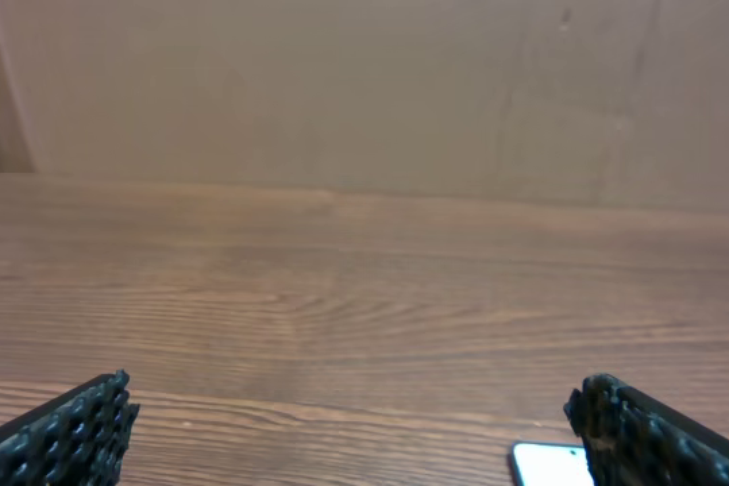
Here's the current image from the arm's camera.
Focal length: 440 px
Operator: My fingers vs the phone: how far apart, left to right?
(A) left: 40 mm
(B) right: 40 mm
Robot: (B)
